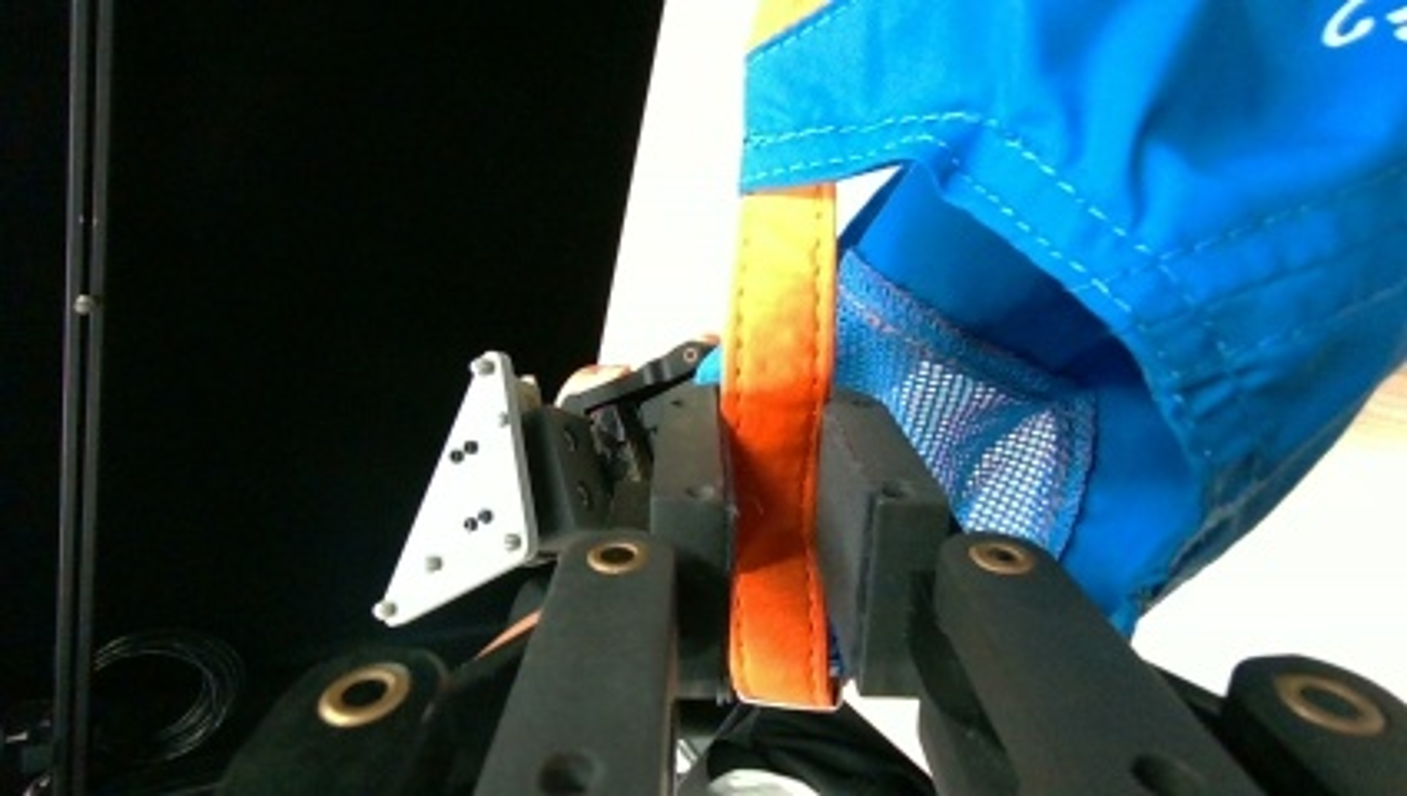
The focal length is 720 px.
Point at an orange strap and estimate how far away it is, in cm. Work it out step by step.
Pixel: (778, 339)
Opposite edges: (779, 194), (779, 701)
Span in pixels = 701 − 194 = 507 px
Physical span ≈ 8.1 cm
Distance from the camera = focal length × physical span / span in pixels = 720 × 8.1 / 507 = 11.5 cm
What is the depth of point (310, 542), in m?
1.237
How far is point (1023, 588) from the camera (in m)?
0.066
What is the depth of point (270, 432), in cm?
113.9
